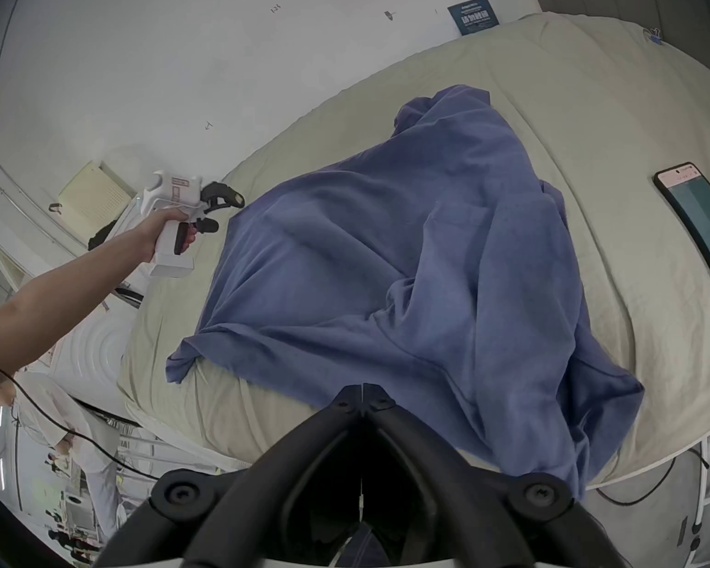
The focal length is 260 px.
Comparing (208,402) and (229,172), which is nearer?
(208,402)

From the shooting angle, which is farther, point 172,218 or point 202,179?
point 202,179

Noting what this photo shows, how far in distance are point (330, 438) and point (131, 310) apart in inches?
58.81

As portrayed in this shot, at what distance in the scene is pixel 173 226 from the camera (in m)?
0.395

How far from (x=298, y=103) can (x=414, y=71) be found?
2.019 ft

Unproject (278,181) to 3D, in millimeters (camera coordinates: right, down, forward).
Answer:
(-184, -244, 573)

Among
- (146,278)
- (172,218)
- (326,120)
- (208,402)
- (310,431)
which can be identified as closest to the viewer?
(310,431)

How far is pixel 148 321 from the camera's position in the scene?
745 millimetres

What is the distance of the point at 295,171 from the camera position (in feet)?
1.778

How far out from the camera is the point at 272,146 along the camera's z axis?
879 millimetres

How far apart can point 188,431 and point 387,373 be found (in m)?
0.359

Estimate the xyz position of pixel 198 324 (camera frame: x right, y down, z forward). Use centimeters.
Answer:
(-29.7, 7.8, 43.5)

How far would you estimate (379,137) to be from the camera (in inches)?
16.30

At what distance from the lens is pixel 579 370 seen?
0.394ft

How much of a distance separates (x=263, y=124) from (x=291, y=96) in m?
0.198

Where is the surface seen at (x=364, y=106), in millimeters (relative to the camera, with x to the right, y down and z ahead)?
(23, -445, 558)

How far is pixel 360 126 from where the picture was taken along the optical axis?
19.27 inches

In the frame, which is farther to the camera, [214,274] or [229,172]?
[229,172]

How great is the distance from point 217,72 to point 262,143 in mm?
429

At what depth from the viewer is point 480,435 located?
0.444 ft

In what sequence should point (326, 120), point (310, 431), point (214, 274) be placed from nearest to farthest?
1. point (310, 431)
2. point (214, 274)
3. point (326, 120)

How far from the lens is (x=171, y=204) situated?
390mm

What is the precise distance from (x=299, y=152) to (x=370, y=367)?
59.8 cm
